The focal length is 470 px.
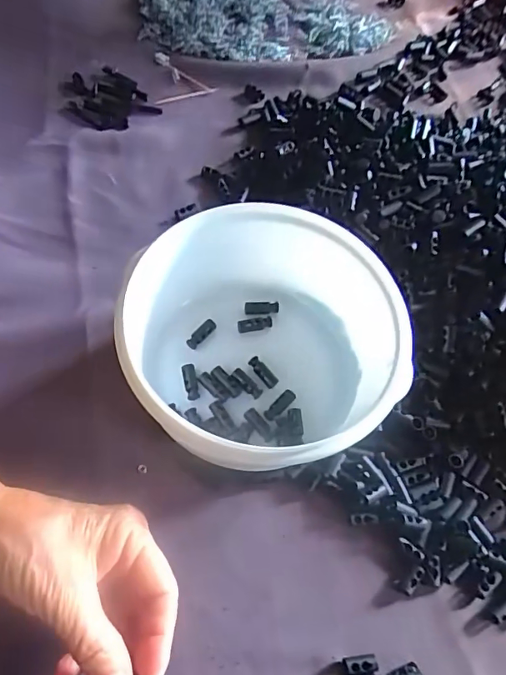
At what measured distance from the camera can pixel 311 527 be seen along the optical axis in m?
0.29

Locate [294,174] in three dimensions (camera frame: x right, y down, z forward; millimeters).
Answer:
(30, -124, 398)

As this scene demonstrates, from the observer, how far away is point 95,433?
0.990 ft

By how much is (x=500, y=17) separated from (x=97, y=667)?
66.7 centimetres

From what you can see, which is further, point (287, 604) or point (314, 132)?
point (314, 132)

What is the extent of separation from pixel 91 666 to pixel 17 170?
37.4cm

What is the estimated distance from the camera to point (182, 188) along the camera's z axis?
1.336 ft

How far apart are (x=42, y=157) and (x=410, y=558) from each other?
41.0cm

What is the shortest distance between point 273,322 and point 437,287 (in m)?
0.11

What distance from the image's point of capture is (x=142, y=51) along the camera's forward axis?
48.6cm

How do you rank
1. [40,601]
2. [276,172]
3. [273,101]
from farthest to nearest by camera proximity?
1. [273,101]
2. [276,172]
3. [40,601]

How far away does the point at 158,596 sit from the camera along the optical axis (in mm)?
213

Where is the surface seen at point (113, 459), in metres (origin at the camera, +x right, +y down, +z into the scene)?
(-0.091, 0.080, 0.293)

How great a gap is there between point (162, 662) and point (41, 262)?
0.28 metres

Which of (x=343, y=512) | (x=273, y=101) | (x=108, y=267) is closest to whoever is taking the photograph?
(x=343, y=512)

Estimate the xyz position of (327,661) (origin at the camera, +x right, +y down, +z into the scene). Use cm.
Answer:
(4.2, 18.5, 25.2)

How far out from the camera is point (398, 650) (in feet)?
0.86

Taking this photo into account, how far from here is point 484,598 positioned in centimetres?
27.9

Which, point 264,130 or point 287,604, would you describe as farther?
point 264,130

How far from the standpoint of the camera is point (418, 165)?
38.4cm

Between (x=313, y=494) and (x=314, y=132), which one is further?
(x=314, y=132)

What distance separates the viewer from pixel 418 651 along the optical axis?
26.4 cm

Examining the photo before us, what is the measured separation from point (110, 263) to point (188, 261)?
8.0 cm
